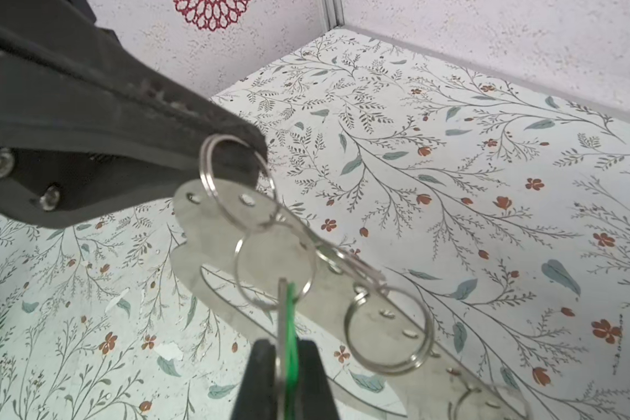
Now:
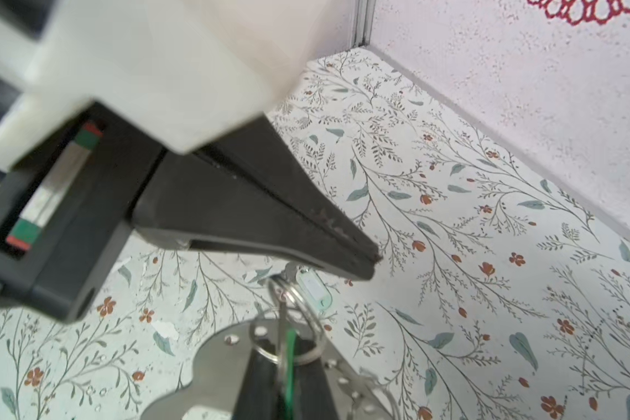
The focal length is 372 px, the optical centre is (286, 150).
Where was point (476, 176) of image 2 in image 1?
[474, 114]
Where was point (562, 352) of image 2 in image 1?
[606, 268]
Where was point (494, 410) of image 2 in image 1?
[539, 350]
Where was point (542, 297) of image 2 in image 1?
[571, 215]
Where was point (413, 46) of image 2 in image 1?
[385, 10]
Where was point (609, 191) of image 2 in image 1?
[623, 88]
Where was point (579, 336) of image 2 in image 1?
[623, 246]
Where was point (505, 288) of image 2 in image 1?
[527, 217]
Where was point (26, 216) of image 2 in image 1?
moved
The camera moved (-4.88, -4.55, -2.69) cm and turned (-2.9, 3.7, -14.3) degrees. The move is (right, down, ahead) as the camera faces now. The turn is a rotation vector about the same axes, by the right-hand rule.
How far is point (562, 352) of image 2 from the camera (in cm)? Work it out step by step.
Same point in image 1: (606, 268)
Lens distortion: small, but non-square pixels can throw off triangulation
Depth by eye ≈ 35.1 cm
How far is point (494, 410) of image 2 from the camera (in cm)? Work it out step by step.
Same point in image 1: (539, 350)
Lens distortion: small, but non-square pixels can throw off triangulation
Depth by eye ≈ 31.8 cm
